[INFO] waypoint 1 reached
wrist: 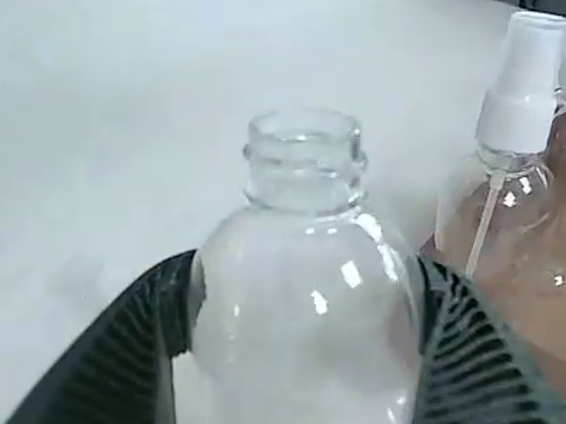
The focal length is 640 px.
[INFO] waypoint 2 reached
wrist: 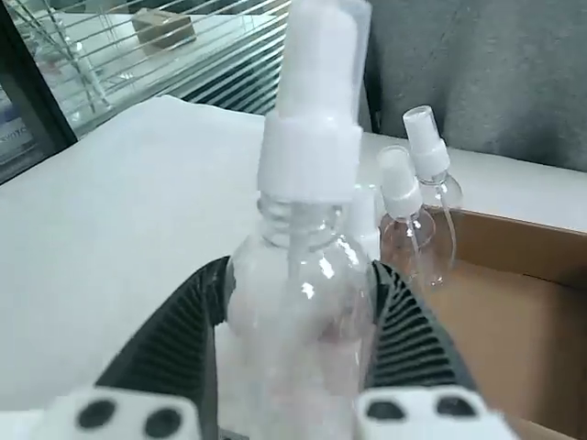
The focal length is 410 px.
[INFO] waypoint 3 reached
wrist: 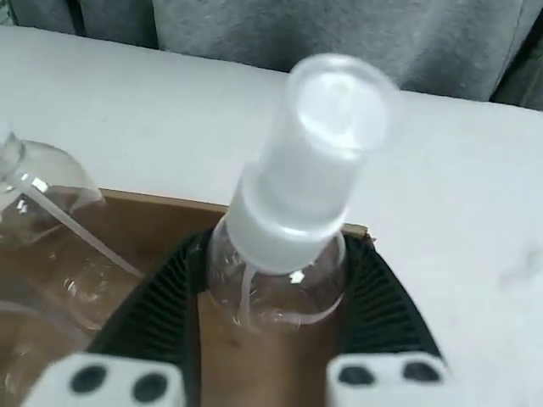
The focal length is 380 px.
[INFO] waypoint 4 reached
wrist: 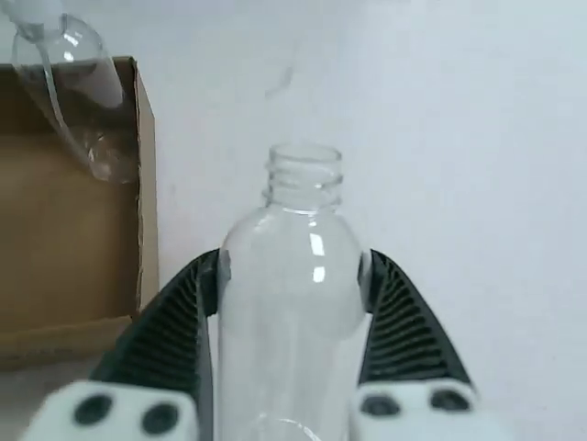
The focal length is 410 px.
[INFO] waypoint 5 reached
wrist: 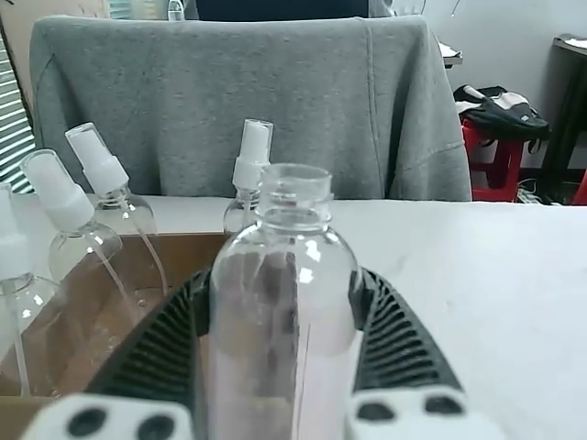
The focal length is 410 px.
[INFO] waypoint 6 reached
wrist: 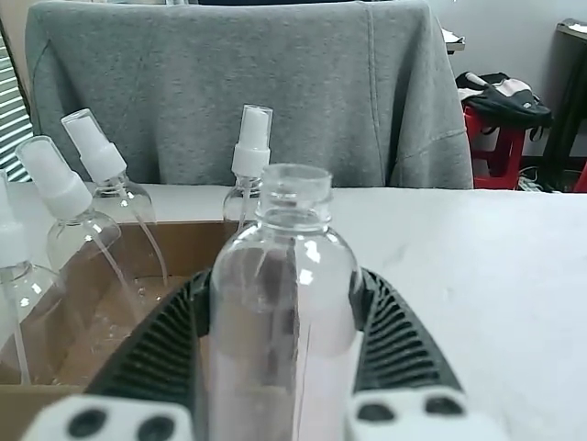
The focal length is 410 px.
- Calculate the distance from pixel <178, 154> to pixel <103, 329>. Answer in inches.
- 11.1 inches
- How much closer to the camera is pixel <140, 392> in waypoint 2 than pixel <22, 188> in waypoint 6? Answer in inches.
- 19.5 inches
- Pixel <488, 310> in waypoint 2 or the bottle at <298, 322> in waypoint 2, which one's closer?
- the bottle at <298, 322> in waypoint 2
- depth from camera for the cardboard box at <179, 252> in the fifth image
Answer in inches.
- 13.2 inches
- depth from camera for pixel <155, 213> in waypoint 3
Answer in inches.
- 6.7 inches
